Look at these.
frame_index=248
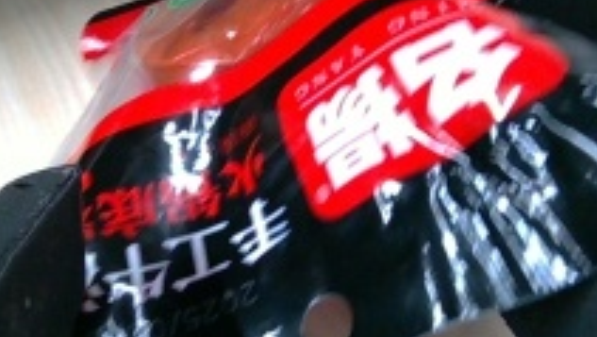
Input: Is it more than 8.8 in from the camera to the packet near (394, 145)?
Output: no
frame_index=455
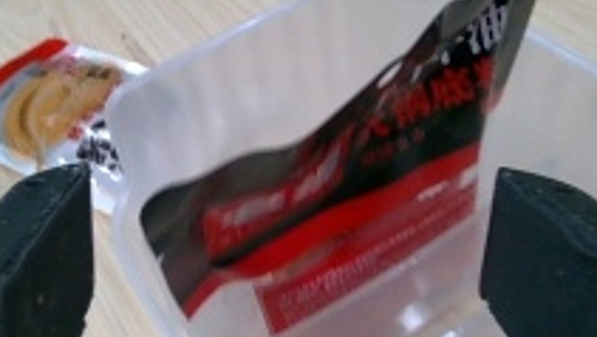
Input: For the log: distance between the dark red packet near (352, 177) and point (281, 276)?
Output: 1.3 in
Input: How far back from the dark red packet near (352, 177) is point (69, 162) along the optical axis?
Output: 5.3 in
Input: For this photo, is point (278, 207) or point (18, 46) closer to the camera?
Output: point (278, 207)
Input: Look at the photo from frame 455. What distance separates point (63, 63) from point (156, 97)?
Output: 6.2 in
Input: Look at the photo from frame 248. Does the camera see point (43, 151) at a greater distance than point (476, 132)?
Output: yes
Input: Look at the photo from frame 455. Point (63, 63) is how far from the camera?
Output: 13.3 in
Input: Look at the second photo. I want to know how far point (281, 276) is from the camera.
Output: 6.6 in
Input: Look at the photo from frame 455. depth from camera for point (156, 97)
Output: 8.3 in
